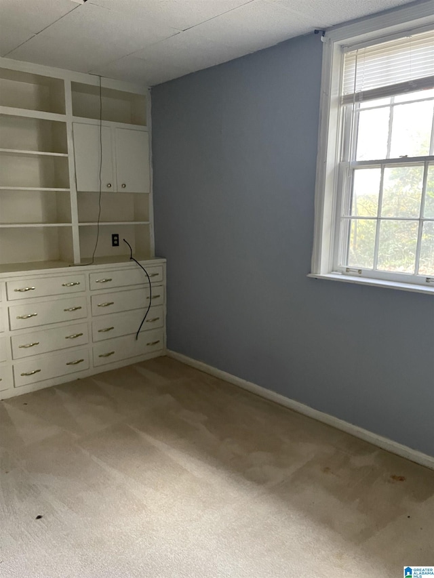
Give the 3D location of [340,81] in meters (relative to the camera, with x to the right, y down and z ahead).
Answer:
(0.74, -1.24, 2.63)

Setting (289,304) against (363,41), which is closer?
(363,41)

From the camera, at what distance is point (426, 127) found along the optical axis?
7.68 ft

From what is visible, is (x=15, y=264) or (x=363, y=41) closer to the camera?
(x=363, y=41)

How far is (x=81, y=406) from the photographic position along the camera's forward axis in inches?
122

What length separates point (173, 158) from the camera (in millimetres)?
3744

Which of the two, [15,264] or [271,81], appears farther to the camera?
[15,264]

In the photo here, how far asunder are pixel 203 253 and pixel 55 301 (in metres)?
1.22

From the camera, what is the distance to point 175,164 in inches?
147

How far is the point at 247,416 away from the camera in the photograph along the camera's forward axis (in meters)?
2.97

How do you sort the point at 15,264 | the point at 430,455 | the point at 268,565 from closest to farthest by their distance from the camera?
the point at 268,565
the point at 430,455
the point at 15,264

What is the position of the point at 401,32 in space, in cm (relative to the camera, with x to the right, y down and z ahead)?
(99, -137, 234)

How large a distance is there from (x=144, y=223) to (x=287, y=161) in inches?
65.6

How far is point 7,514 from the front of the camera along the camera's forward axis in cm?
202

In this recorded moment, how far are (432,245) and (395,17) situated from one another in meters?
1.21

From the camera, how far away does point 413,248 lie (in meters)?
2.46

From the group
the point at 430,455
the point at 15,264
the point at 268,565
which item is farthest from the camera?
the point at 15,264

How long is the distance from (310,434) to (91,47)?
2868 mm

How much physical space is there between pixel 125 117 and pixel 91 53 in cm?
106

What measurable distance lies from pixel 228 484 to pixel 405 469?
98 cm

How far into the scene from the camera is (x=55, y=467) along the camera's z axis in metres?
2.38

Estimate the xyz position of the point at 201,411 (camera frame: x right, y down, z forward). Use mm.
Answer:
(-110, 851, 3041)

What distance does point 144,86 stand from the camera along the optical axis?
3.82m
